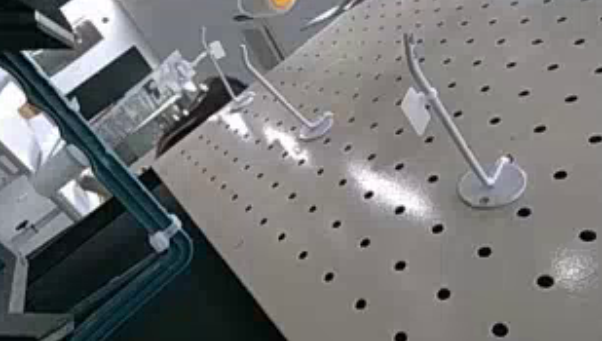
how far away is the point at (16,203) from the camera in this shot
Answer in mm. 1411 millimeters.
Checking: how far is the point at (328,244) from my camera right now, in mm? 264 millimeters.
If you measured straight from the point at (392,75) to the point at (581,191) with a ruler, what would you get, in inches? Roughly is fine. 8 inches.
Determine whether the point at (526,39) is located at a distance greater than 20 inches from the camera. Nope.
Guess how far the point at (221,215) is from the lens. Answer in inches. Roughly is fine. 14 inches.
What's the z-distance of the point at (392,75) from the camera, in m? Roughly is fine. 0.39 meters.
